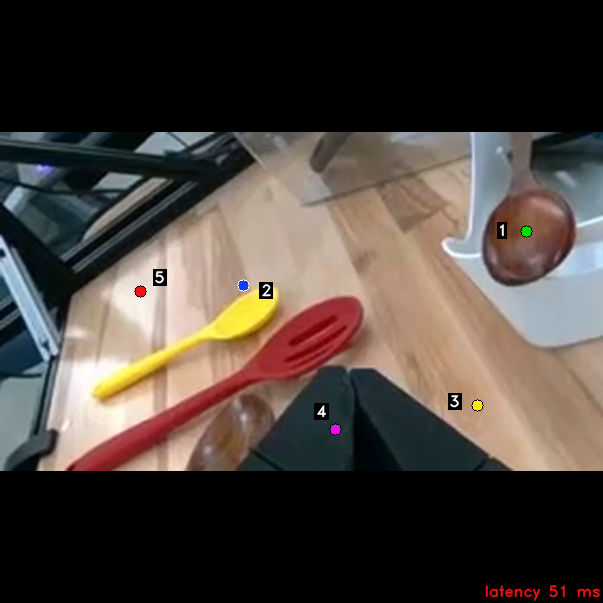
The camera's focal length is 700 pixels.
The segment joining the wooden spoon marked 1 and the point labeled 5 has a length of 19.3 inches.
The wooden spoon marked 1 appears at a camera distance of 11.7 inches.
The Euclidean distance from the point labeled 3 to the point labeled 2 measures 11.0 inches.
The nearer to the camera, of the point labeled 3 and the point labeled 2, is the point labeled 3.
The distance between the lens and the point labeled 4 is 3.2 inches.
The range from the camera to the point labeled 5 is 28.1 inches.
